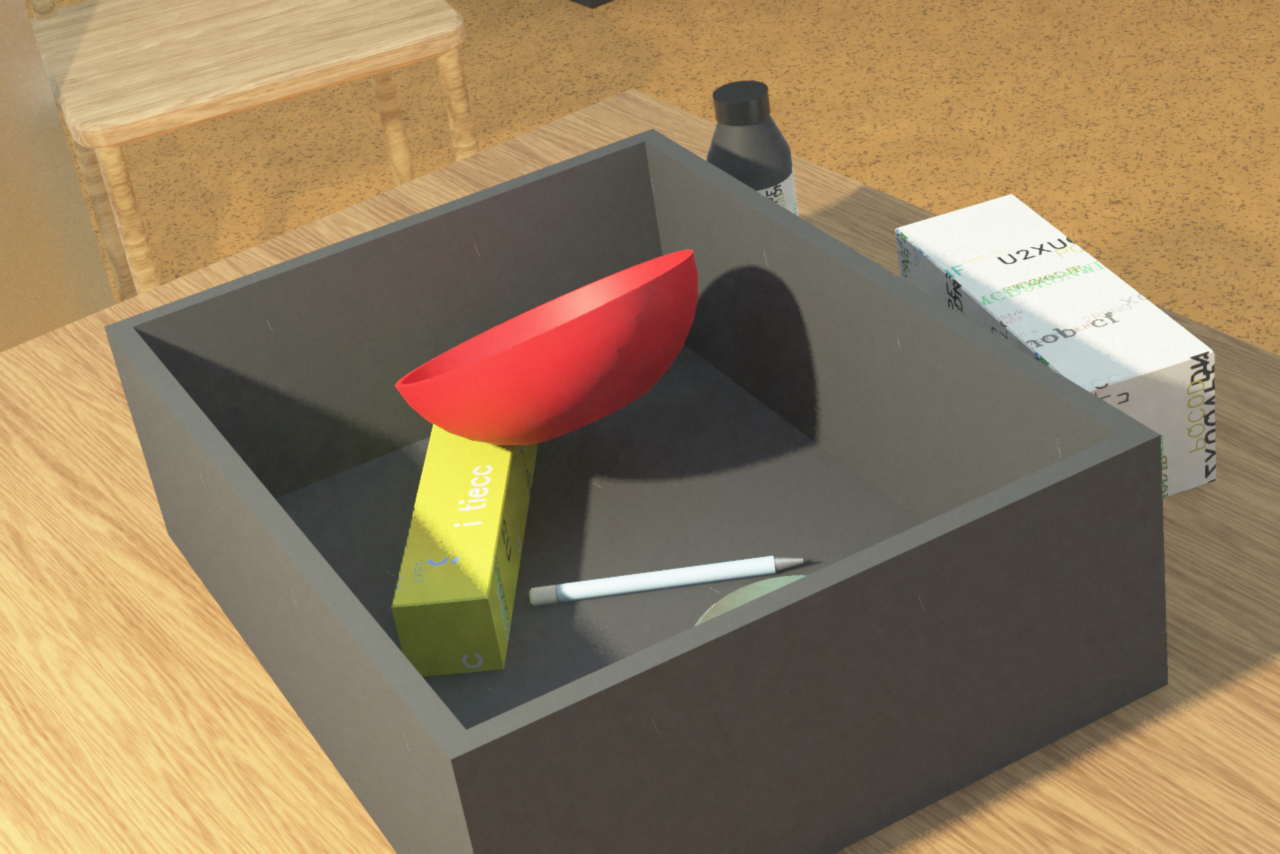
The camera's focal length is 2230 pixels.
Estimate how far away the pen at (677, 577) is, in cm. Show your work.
Actual span ≈ 12.9 cm
Endpoints: (530, 597), (812, 559)
Apparent span = √((812 − 530)² + (597 − 559)²) = 285 px
Distance = focal length × actual span / apparent span = 2230 × 12.9 / 285 = 100.9 cm
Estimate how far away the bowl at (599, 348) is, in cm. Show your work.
Actual span ≈ 12.9 cm
Endpoints: (434, 423), (695, 305)
Apparent span = √((695 − 434)² + (423 − 305)²) = 286 px
Distance = focal length × actual span / apparent span = 2230 × 12.9 / 286 = 100.6 cm
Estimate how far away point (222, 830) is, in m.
0.918
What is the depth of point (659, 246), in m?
1.178
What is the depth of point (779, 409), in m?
1.121
